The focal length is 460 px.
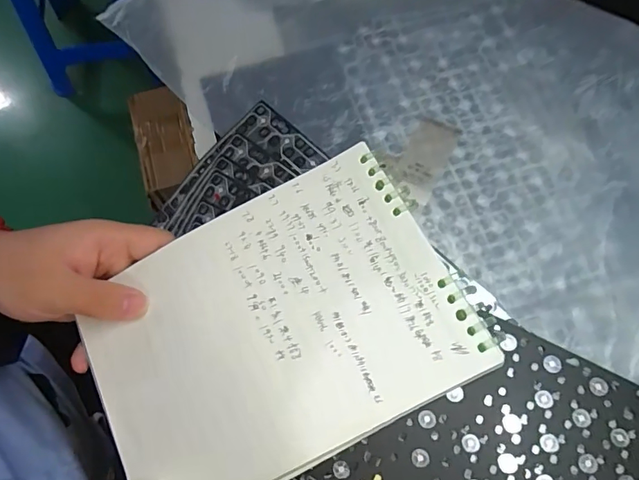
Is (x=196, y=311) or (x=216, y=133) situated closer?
(x=196, y=311)

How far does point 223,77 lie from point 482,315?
0.236 meters

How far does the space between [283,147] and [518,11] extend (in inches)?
8.62

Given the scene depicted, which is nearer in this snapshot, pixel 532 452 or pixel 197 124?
pixel 532 452

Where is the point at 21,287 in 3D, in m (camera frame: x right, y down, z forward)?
(-0.167, 0.026, 0.239)

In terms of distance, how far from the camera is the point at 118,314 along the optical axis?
0.839 feet

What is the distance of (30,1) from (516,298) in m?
1.221

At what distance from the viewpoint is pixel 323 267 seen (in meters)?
0.264

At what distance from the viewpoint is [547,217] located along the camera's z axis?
0.303 meters

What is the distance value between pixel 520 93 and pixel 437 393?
0.218m

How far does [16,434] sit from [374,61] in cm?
37.6

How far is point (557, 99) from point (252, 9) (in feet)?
0.752

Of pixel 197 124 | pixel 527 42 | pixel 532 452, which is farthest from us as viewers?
pixel 527 42

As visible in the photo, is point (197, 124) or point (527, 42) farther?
point (527, 42)

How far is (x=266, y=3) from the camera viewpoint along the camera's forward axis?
35.7cm

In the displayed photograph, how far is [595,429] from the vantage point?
24.4 cm

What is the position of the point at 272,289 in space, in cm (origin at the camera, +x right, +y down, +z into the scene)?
(-2.8, 2.9, 26.0)

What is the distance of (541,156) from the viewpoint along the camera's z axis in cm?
31.7

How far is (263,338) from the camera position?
25.1 centimetres

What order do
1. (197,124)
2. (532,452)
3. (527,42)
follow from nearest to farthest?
(532,452) → (197,124) → (527,42)

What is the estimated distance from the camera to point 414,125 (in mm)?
323

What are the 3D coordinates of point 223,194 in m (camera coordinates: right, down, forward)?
(-0.063, -0.029, 0.296)

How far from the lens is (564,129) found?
325 millimetres
